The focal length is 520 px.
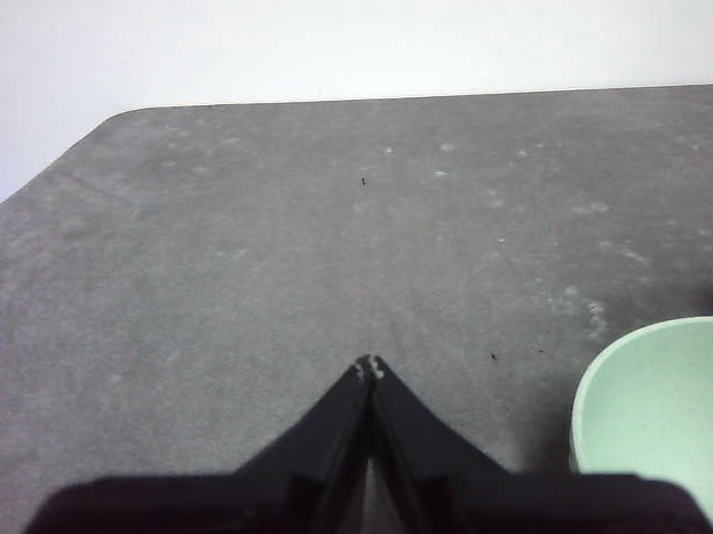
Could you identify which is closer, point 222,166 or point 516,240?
point 516,240

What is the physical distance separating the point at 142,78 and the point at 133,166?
0.724 ft

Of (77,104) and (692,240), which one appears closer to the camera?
(692,240)

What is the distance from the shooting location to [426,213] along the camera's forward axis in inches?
18.09

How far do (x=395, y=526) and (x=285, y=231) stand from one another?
366mm

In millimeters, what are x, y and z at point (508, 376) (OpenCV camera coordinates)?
(86, 62, 291)

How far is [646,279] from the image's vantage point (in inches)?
14.15

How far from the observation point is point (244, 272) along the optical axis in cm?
39.5

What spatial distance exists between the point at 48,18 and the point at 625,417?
0.812 meters

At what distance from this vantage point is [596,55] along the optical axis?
72.9 centimetres

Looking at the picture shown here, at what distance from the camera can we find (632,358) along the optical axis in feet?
0.672

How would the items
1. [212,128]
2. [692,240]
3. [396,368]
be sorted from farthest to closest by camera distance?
1. [212,128]
2. [692,240]
3. [396,368]

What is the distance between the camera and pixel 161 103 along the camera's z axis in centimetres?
76.1

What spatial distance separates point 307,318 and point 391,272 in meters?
0.077

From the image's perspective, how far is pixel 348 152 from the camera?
594 mm

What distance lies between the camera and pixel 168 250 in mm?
427

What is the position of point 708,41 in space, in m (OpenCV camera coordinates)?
(0.494, -0.317, 0.718)

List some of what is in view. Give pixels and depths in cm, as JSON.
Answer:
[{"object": "green bowl", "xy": [664, 412], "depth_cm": 21.7}]
